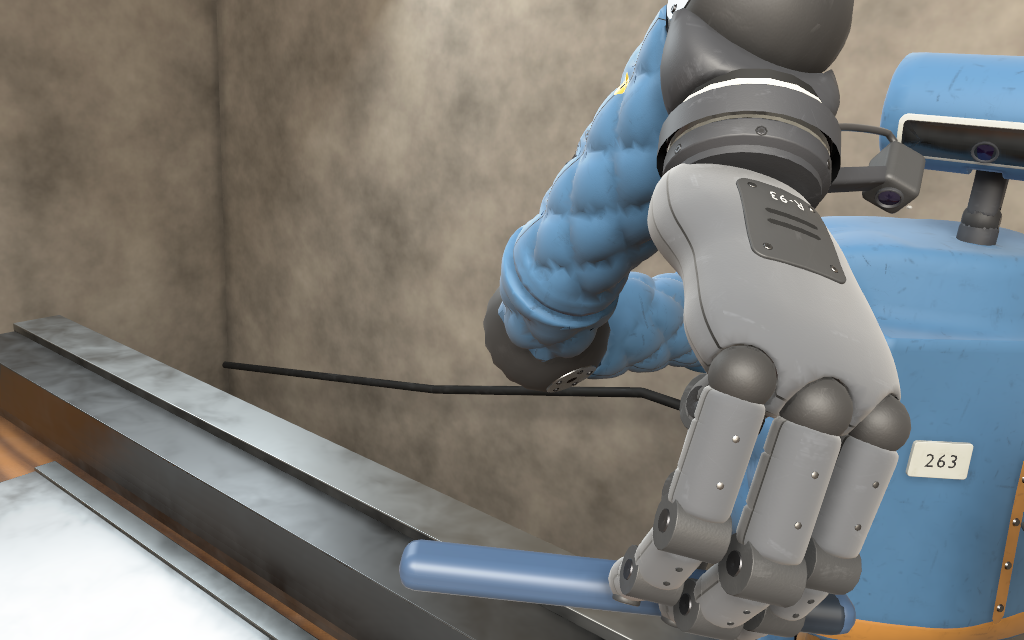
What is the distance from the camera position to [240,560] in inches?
36.19

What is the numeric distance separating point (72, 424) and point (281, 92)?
138.0cm

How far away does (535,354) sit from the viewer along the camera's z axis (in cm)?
52.7

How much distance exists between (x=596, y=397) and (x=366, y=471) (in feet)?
3.03

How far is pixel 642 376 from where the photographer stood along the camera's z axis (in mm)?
1720

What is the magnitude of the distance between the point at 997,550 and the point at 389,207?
62.89 inches

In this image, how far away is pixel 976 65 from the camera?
0.74 m

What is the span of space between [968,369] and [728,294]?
2.236 feet

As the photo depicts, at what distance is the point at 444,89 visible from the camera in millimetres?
1887

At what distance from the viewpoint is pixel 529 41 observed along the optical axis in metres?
1.72

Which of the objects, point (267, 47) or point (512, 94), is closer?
point (512, 94)

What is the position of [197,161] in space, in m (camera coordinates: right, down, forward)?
(-0.975, -0.491, 2.399)

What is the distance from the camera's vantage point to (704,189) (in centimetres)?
25.7

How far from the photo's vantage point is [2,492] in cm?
104.8

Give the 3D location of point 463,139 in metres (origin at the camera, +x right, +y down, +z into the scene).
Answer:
(-0.118, -0.439, 1.883)

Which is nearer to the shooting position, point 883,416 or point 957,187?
point 883,416

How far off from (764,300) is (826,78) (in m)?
0.13

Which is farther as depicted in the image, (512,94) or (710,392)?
(512,94)

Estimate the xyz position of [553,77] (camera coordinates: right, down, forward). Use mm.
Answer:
(91, -534, 1704)

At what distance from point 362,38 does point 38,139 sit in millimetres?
886

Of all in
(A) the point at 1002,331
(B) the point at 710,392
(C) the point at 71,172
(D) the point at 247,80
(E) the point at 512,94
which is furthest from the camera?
(D) the point at 247,80

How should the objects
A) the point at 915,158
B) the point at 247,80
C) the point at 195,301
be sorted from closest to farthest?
the point at 915,158
the point at 247,80
the point at 195,301

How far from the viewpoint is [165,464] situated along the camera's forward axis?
0.98 meters
